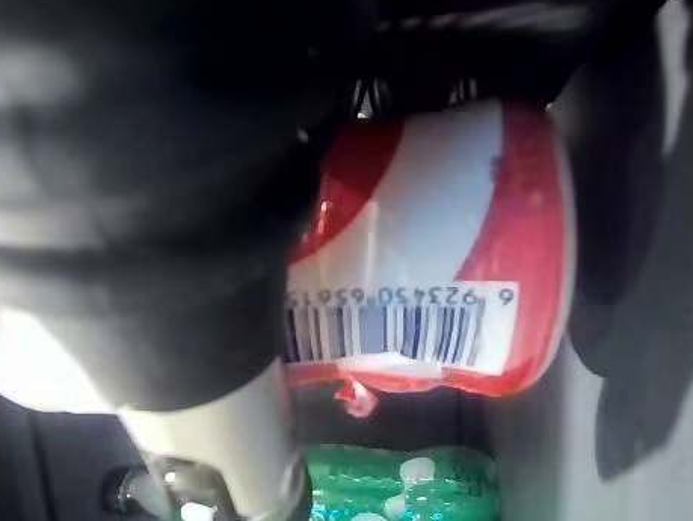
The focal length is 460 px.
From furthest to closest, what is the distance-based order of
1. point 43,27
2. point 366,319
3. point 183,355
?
point 366,319, point 183,355, point 43,27

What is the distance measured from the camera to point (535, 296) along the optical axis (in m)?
0.08

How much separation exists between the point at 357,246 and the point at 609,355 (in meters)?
0.05

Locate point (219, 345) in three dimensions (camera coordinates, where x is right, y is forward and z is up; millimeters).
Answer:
(-18, 63, -12)

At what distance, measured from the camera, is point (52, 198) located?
0.154ft

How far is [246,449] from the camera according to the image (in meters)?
0.07

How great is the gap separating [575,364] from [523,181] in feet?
0.16

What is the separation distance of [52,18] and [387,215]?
2.18 inches

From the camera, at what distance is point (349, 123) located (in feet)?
0.30

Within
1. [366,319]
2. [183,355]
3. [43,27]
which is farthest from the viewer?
[366,319]

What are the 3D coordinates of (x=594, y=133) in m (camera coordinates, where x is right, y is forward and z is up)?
(0.048, 0.093, 0.024)

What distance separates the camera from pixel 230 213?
54 millimetres

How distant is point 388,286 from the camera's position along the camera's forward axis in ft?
0.27

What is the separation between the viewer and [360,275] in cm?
8.4

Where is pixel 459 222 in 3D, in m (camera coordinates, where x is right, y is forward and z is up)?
(0.020, 0.081, 0.006)

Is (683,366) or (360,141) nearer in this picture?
(683,366)

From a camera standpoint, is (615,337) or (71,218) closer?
(71,218)

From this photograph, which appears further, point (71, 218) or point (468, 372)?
point (468, 372)

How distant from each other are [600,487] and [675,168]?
0.06m

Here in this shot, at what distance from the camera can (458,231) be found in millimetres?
81

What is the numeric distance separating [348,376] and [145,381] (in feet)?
0.13

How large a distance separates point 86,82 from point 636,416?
0.301 feet

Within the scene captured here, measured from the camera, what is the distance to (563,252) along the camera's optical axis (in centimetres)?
8.0
